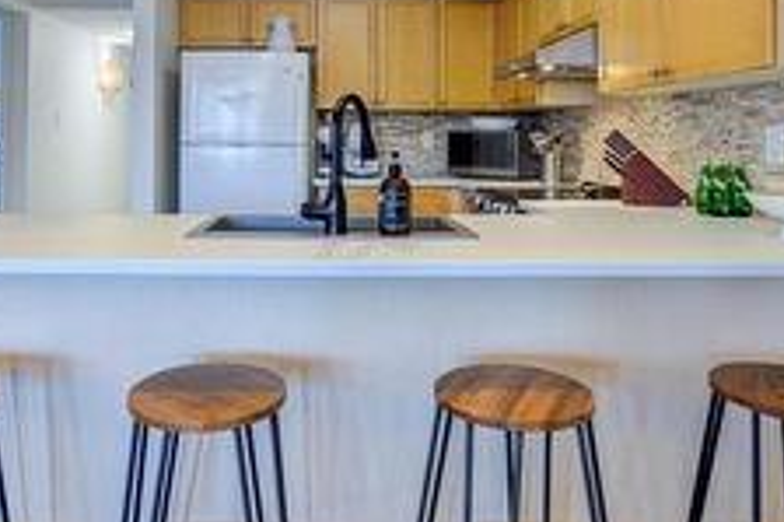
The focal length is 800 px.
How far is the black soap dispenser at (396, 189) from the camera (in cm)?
211.5
